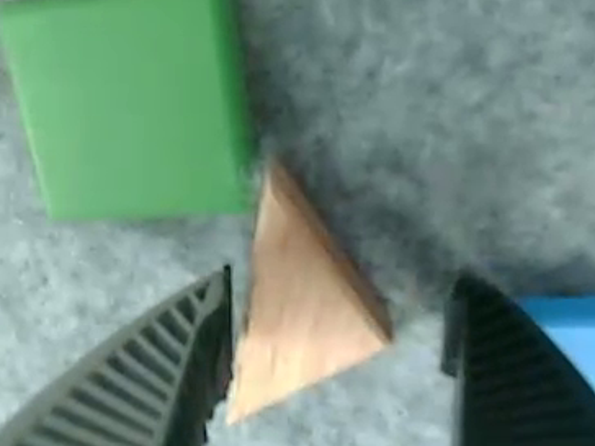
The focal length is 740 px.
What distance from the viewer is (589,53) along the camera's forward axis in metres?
0.094

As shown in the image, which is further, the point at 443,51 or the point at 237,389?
the point at 237,389

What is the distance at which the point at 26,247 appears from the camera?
12.7cm

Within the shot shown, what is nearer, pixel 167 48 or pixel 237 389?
pixel 167 48

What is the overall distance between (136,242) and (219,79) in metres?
0.035

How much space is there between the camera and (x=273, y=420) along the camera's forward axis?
0.130m

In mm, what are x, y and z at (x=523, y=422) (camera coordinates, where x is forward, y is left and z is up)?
(86, -26, -22)

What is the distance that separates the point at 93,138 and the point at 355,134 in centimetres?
3.7

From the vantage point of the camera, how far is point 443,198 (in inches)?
4.19

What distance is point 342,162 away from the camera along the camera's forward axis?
106 mm

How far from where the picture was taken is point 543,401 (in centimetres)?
8.9

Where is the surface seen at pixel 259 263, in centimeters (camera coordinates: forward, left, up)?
(10.8, 0.6, -0.6)

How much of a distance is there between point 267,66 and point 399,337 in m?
0.047

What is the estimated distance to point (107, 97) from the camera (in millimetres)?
102

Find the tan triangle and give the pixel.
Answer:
[301, 307]

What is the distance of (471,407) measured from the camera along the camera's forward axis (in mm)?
89

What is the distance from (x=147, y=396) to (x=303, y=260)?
0.029 m
